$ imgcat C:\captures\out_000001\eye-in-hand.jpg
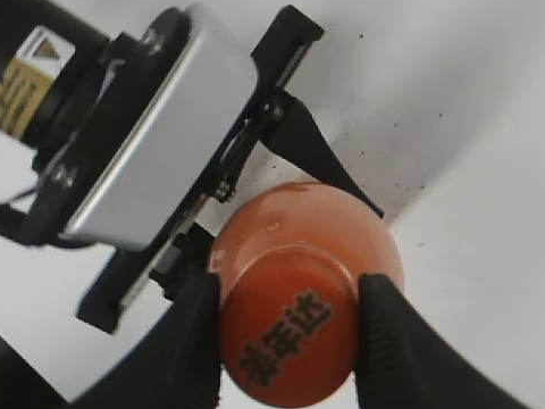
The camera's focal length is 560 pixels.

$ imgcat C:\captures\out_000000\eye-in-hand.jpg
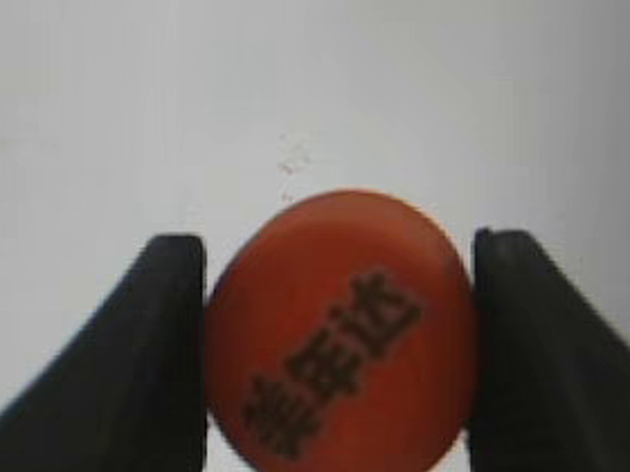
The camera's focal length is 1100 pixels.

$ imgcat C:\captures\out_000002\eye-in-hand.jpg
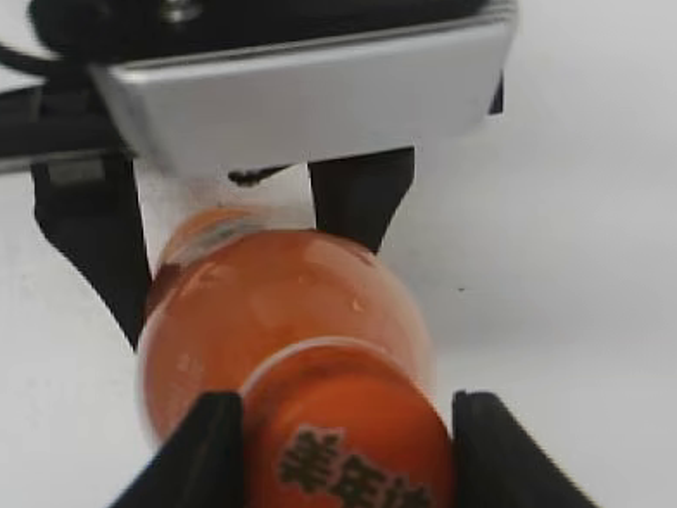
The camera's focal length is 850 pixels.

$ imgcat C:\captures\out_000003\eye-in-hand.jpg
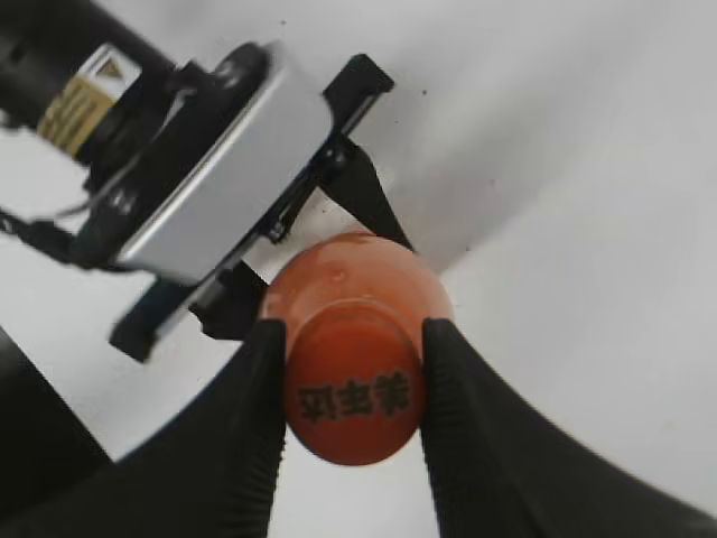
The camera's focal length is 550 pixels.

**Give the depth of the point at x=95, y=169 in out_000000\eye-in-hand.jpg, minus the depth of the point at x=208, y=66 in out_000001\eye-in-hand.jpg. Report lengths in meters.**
0.168

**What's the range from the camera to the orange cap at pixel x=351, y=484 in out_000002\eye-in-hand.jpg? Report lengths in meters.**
0.107

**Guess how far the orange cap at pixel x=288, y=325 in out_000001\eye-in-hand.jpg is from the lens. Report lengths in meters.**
0.105

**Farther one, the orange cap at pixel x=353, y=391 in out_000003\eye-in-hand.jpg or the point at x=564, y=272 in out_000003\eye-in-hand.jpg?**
point at x=564, y=272 in out_000003\eye-in-hand.jpg

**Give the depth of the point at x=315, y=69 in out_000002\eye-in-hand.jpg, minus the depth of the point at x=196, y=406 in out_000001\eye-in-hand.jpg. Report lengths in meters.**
0.048

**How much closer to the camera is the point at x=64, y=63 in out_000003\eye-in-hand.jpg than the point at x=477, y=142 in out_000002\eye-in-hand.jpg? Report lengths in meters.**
0.182

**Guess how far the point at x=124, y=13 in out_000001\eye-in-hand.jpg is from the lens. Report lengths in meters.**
0.364

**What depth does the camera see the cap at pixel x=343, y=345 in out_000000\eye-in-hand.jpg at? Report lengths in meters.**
0.110

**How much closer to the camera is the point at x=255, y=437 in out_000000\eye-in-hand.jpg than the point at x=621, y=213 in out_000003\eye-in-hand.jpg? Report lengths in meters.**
0.227

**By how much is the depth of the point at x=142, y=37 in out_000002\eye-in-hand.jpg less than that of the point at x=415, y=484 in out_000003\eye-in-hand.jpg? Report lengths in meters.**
0.221

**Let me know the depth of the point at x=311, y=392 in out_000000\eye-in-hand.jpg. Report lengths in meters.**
0.111

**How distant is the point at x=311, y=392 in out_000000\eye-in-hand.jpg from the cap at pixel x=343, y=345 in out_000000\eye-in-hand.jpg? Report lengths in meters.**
0.006

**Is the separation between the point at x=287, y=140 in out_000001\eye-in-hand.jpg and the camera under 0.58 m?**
Yes

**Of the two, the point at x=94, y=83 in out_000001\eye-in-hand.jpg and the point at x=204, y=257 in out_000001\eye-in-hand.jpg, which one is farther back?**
point at x=204, y=257 in out_000001\eye-in-hand.jpg

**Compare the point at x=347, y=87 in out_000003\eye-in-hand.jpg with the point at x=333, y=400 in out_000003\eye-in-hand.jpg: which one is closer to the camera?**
point at x=333, y=400 in out_000003\eye-in-hand.jpg

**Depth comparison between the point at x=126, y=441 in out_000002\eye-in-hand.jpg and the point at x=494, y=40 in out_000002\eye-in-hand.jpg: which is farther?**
point at x=126, y=441 in out_000002\eye-in-hand.jpg

